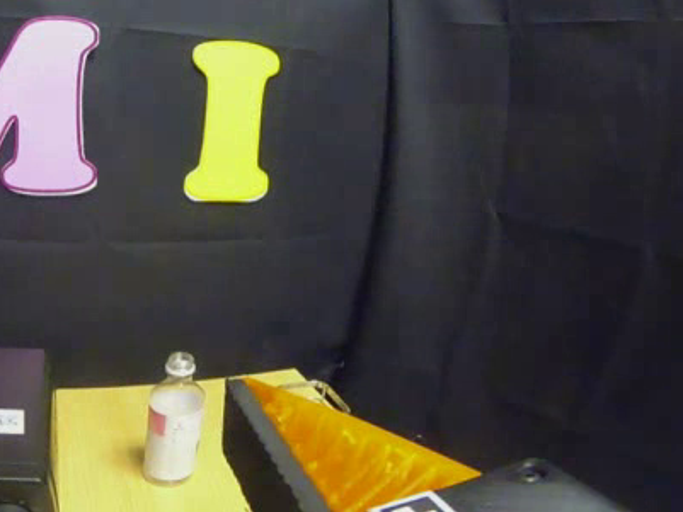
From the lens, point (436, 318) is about 1129mm away.
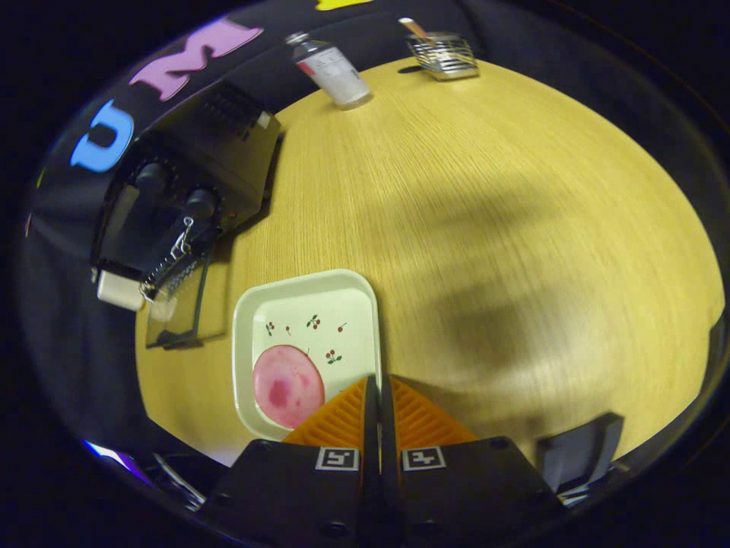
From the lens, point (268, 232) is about 259mm away.
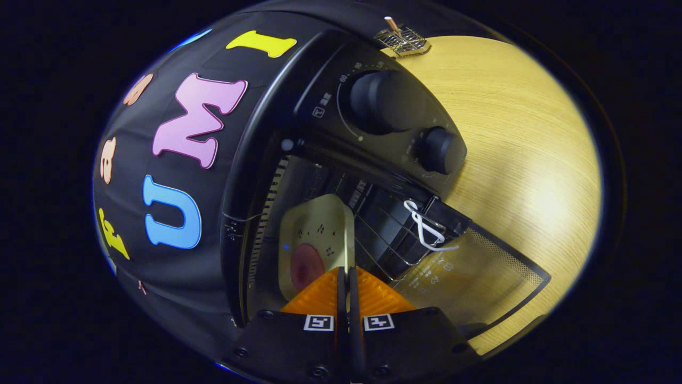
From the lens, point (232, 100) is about 390mm away.
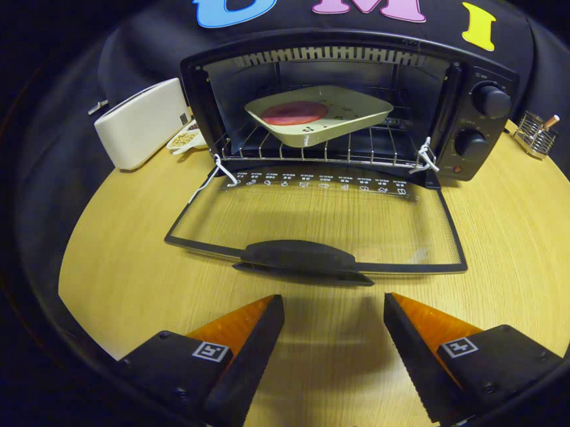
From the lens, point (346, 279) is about 171mm away.
